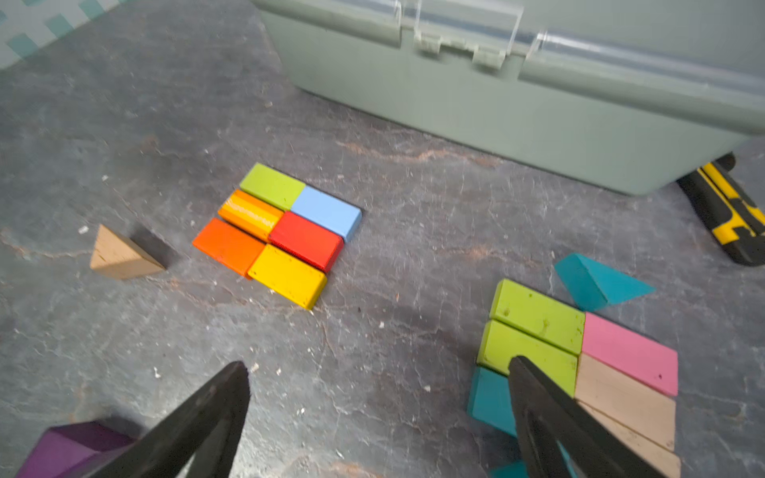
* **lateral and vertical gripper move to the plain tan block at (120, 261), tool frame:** 20.7cm left, then 2.9cm down
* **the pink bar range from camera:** 18.5cm
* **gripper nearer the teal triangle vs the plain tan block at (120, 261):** the teal triangle
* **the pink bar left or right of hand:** right
